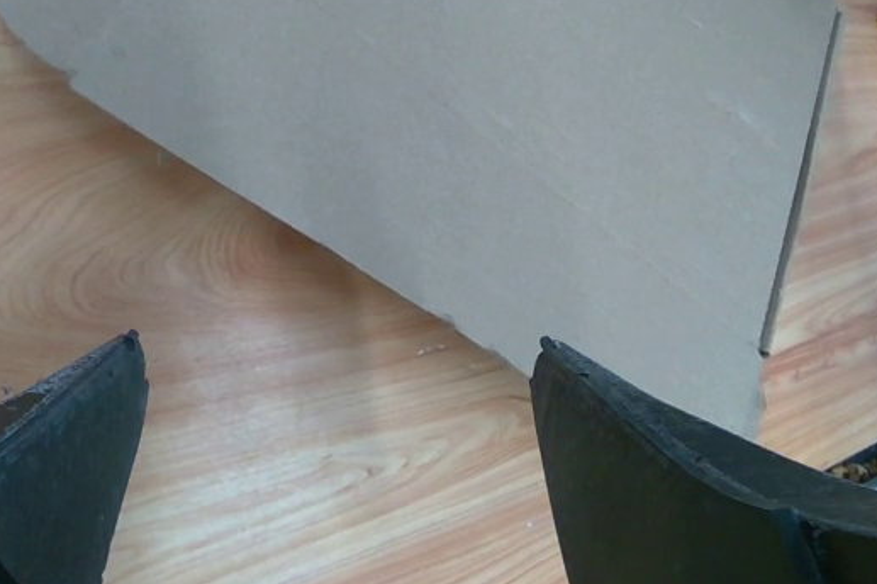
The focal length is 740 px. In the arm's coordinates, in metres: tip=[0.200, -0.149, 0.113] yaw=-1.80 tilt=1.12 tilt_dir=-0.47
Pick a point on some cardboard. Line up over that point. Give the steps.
Cardboard: at (499, 90)
Where the gripper would land: (197, 368)
Offset right in the picture ≈ 0.078 m
Offset up in the picture ≈ 0.089 m
Picture right, in the arm's axes = (cos(yaw), sin(yaw)) = (cos(-1.80), sin(-1.80)) = (-0.227, -0.974)
Picture up, in the arm's axes = (-sin(yaw), cos(yaw)) = (0.974, -0.227)
Move = offset right × picture right + offset up × picture up = 0.078 × (-0.227, -0.974) + 0.089 × (0.974, -0.227) = (0.069, -0.096) m
Goal = tip + move = (0.200, -0.149) + (0.069, -0.096) = (0.269, -0.245) m
Length of the move = √(0.069² + (-0.096)²) = 0.118 m
Lined up before moving (within 0.02 m)? 0.118 ≥ 0.02, so no
